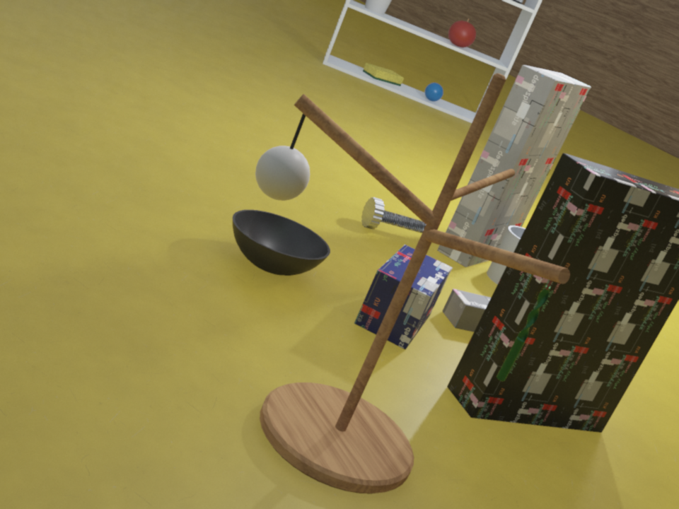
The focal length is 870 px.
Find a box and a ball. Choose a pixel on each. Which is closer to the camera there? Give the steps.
Box: at (583, 313), depth ≈ 89.2 cm
Ball: at (282, 173), depth ≈ 66.5 cm
Depths: 66.5 < 89.2
Closer to the camera: ball
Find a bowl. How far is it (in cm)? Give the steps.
Location: (278, 240)
Opposite edges: (233, 228), (322, 261)
Apparent size = √((322 - 233)² + (261 - 228)²) = 95 px
Actual size ≈ 11.1 cm
Distance from the camera = focal length · actual size / apparent size = 870 · 11.1 / 95 = 101.7 cm
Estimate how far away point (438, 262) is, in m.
1.09
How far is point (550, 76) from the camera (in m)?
1.27
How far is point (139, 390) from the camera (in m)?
0.73
